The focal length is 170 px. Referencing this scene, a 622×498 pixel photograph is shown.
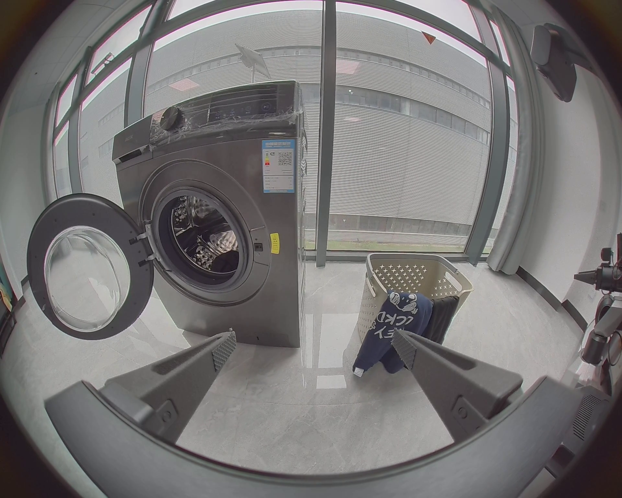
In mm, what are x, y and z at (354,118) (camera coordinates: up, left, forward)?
(825, -279, 881)

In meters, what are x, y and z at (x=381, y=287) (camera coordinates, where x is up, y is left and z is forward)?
(-0.113, -0.204, 0.459)

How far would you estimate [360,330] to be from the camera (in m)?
0.673

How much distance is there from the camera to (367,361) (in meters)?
0.482

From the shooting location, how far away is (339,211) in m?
1.169

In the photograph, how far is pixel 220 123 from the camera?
10.47 inches

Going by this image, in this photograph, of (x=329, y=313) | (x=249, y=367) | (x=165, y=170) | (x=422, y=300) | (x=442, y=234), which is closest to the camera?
(x=165, y=170)

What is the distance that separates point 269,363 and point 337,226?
3.150ft

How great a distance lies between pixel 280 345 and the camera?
2.006 feet

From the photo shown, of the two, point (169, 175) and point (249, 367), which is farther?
point (249, 367)

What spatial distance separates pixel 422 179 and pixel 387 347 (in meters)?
1.165

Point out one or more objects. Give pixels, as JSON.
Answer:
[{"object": "round door", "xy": [87, 266]}]

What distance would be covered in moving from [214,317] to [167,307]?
25.1cm

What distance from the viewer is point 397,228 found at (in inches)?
48.20

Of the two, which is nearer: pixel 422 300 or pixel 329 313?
pixel 422 300

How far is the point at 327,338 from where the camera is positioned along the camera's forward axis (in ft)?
2.215

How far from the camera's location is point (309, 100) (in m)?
0.783

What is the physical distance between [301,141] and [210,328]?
2.381ft
